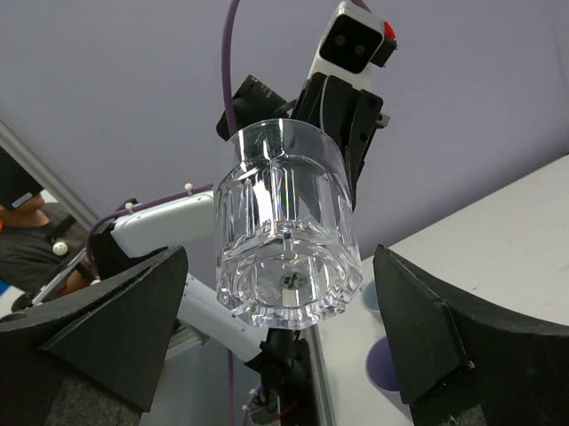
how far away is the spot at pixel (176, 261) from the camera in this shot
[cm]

The distance between the camera and the spot at pixel (176, 261) comes out to 13.7 centimetres.

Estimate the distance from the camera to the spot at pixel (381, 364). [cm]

Relative to the camera, the spot at pixel (381, 364) sits at a depth of 48.0 centimetres.

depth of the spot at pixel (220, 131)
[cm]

From the lens, the spot at pixel (220, 131) is about 37.1 centimetres away.

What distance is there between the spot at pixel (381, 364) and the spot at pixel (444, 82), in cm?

The vector from the spot at pixel (381, 364) to the spot at pixel (444, 82) has a length of 56.8 centimetres.

